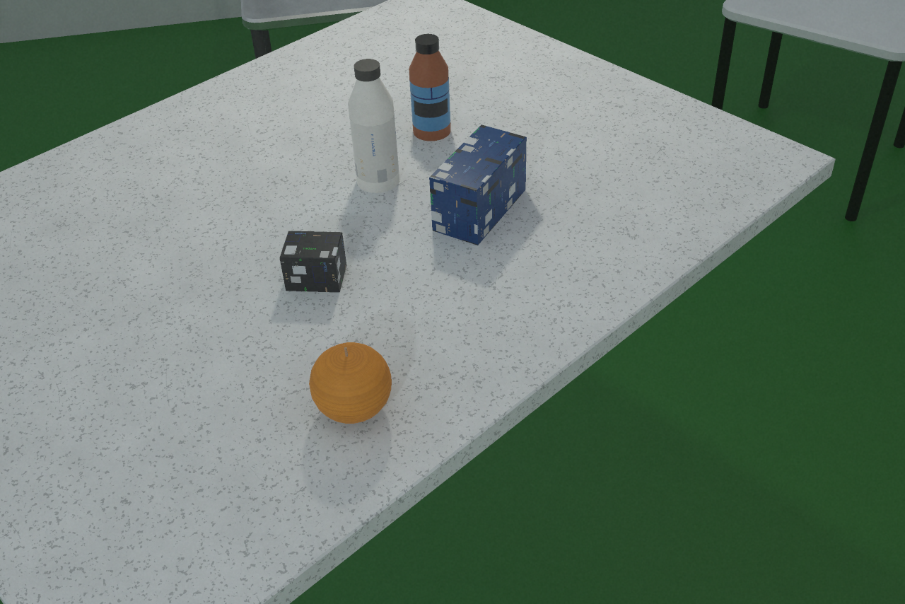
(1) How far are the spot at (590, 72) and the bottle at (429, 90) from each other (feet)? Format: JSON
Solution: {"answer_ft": 1.0}
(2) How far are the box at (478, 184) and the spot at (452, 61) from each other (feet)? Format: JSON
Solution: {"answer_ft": 1.4}
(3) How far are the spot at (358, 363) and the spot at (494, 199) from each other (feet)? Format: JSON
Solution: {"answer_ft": 1.1}
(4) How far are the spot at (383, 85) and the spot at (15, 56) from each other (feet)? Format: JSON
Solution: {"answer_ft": 8.3}
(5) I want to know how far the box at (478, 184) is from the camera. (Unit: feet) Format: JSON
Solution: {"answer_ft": 3.7}
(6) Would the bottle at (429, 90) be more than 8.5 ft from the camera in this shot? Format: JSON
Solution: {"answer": false}
